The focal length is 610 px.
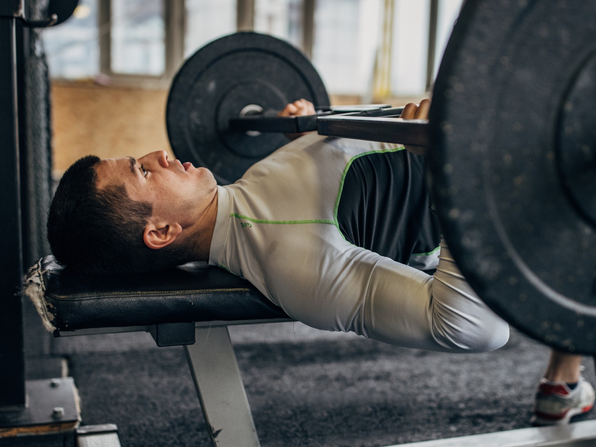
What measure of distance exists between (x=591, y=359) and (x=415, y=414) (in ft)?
2.77

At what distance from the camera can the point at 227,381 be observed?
1.08m

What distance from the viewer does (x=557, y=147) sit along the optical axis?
1.79 ft

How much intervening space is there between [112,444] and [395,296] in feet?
2.31

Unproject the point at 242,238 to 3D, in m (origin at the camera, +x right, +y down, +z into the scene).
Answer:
(-0.10, 0.03, 1.12)

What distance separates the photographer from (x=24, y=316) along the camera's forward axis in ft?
8.10

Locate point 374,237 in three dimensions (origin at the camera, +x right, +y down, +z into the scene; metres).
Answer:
(0.15, 0.03, 1.17)

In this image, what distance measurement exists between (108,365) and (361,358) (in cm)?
81

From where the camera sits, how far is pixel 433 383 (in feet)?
5.96

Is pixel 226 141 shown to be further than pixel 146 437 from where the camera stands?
Yes

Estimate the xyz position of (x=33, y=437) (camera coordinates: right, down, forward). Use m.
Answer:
(-0.61, 0.50, 1.46)

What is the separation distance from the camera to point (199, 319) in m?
1.03

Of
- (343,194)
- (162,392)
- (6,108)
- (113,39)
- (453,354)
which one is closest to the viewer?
(343,194)

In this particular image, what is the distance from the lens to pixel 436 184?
0.52 m

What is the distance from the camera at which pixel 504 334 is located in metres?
0.89

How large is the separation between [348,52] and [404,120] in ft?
17.6

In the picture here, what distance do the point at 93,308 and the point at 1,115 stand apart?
0.64 metres

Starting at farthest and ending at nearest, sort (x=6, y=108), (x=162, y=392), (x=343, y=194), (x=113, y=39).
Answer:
1. (x=113, y=39)
2. (x=162, y=392)
3. (x=6, y=108)
4. (x=343, y=194)

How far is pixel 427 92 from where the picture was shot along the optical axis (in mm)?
5772

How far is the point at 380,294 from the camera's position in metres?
0.93

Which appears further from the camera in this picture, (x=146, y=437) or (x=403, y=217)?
(x=146, y=437)

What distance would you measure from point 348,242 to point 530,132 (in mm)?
524

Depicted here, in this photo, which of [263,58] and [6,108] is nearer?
[6,108]
